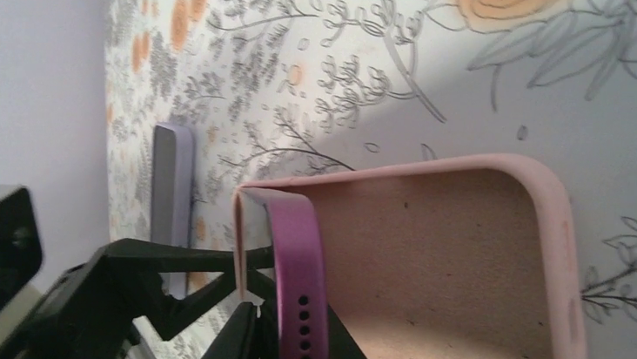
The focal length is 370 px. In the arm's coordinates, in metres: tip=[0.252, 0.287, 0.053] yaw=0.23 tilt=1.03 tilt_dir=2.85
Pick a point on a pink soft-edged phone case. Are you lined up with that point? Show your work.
Pink soft-edged phone case: pixel (446, 232)
Where the gripper would land if lowered straight down: (408, 296)
Offset right in the image ≈ 0.014 m
Offset up in the image ≈ 0.022 m
Image right, in the arm's axes = (cos(yaw), sin(yaw)) = (cos(0.23), sin(0.23)) = (0.974, 0.228)
Image up, in the arm's axes = (-sin(yaw), cos(yaw)) = (-0.228, 0.974)
Move = offset right · image right + offset up · image up = 0.014 · (0.974, 0.228) + 0.022 · (-0.228, 0.974) = (0.009, 0.025) m
Goal = tip + move = (0.252, 0.287) + (0.009, 0.025) = (0.261, 0.312) m
Length of the move = √(0.009² + 0.025²) = 0.027 m
Lined up (within 0.02 m)? 0.027 ≥ 0.02, so no
